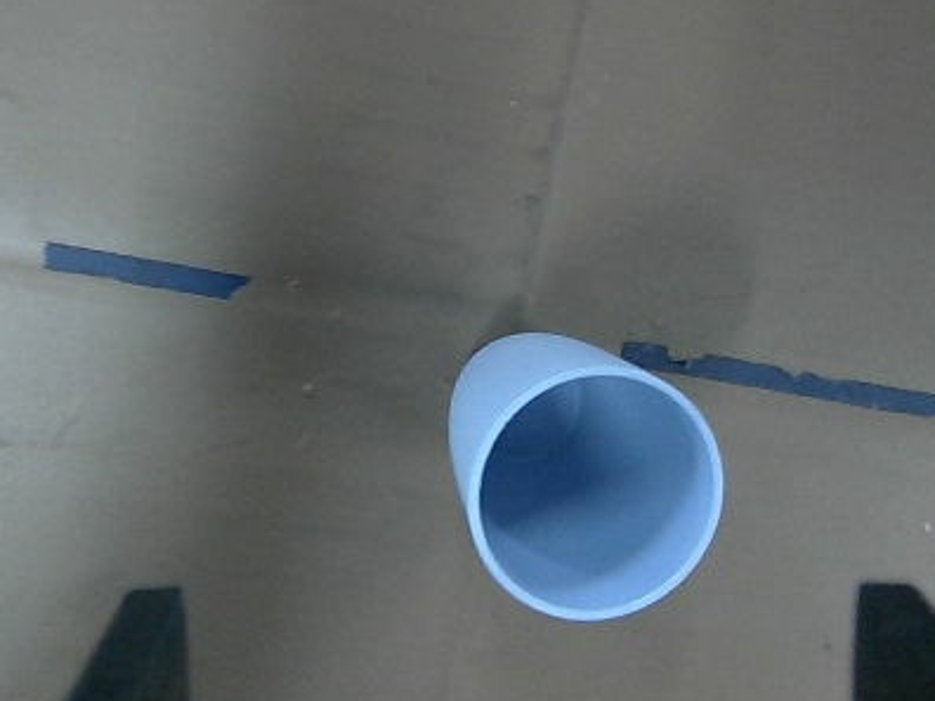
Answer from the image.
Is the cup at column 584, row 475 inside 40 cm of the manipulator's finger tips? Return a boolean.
True
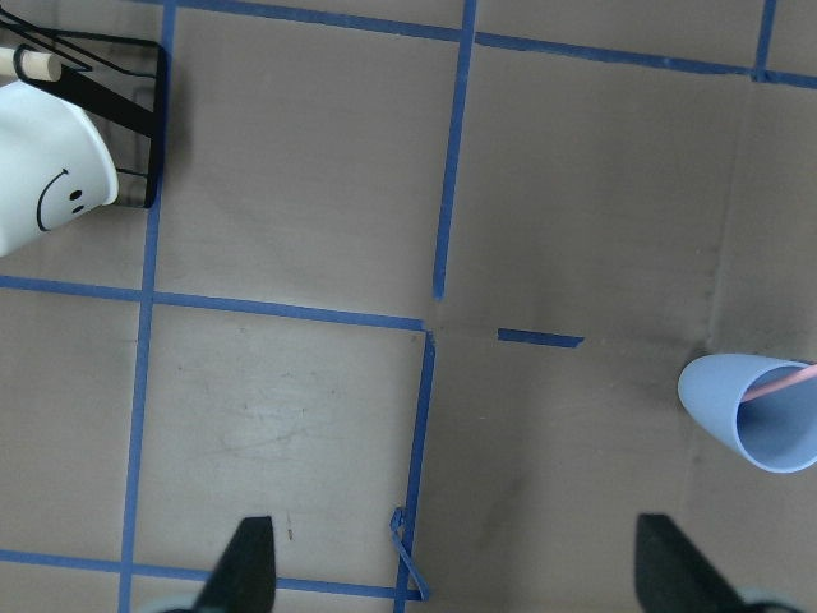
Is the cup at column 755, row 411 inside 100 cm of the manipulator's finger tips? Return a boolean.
True
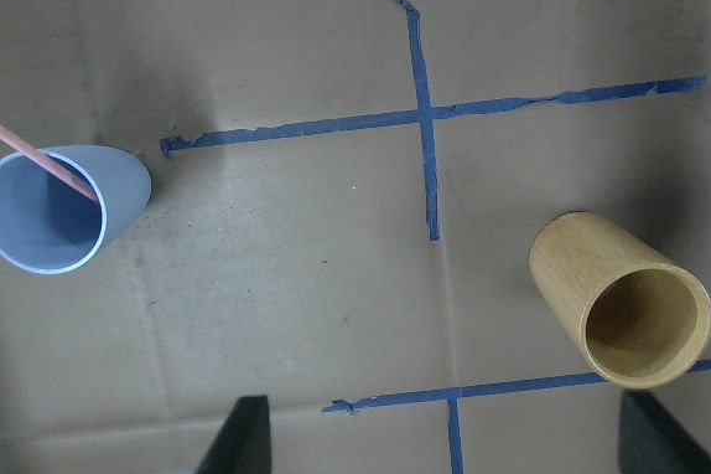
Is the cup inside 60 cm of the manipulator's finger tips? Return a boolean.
True
